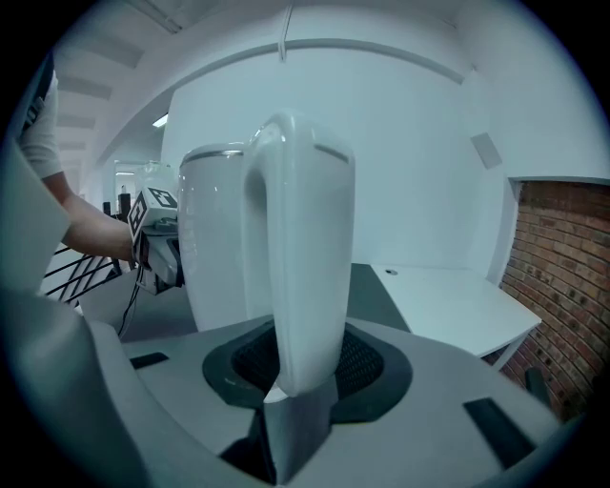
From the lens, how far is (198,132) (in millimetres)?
663

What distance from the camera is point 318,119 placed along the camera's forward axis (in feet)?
1.94

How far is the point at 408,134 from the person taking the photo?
55.1cm

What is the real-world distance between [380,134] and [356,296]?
0.77m

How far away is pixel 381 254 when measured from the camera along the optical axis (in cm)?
74.2

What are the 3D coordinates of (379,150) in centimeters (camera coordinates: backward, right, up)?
(-60.1, 35.6, 47.3)

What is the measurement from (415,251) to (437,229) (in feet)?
0.61

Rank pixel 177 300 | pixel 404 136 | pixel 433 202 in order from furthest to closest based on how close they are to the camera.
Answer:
pixel 433 202 → pixel 404 136 → pixel 177 300

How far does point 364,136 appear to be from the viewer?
0.59 meters

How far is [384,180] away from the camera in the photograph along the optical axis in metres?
0.64

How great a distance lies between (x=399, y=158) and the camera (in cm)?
59.7

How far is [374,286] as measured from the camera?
0.55 metres

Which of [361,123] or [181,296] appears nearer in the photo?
[181,296]

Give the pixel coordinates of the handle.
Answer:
[302,256]

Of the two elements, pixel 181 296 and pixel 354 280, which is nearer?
pixel 181 296

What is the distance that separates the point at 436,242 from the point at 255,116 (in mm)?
1244

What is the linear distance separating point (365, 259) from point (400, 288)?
0.27m

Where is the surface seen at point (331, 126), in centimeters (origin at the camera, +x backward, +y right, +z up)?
(-59.7, 11.4, 59.3)
